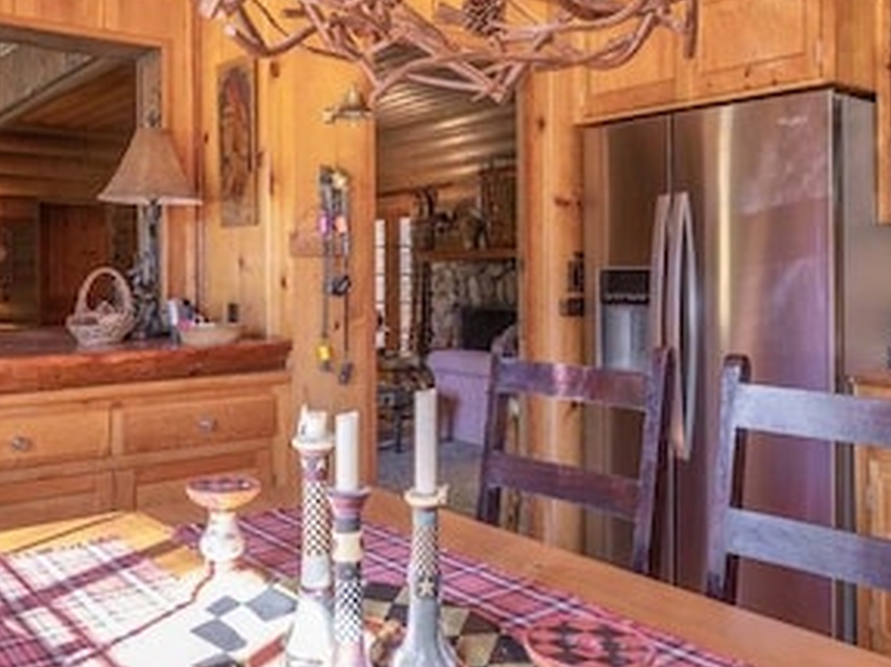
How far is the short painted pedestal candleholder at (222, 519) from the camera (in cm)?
135.8
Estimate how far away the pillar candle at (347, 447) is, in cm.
104.6
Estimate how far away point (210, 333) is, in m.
2.902
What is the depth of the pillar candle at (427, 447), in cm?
103.4
